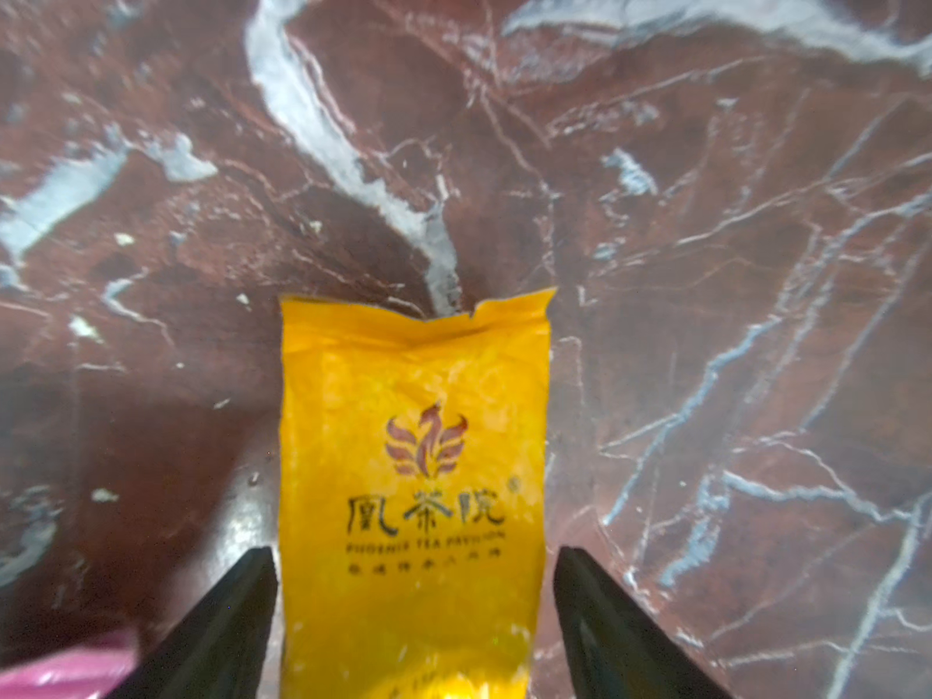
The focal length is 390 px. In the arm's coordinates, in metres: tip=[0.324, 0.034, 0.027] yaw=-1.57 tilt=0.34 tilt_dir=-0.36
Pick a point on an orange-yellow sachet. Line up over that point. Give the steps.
Orange-yellow sachet: pixel (415, 461)
Spot straight below the gripper: (416, 568)
Error right in the picture: about -0.002 m
Error up in the picture: about 0.033 m
Picture right, in the arm's axes = (cos(yaw), sin(yaw)) = (cos(-1.57), sin(-1.57)) = (0.001, -1.000)
Picture up, in the arm's axes = (-sin(yaw), cos(yaw)) = (1.000, 0.001)
Move = error right * picture right + error up * picture up = -0.002 * (0.001, -1.000) + 0.033 * (1.000, 0.001) = (0.033, 0.002) m
Goal = tip + move = (0.324, 0.034) + (0.033, 0.002) = (0.357, 0.036) m
Distance to move = sqrt(0.033^2 + 0.002^2) = 0.033 m
Lined up to begin with (within 0.02 m)? 0.033 >= 0.02, so no
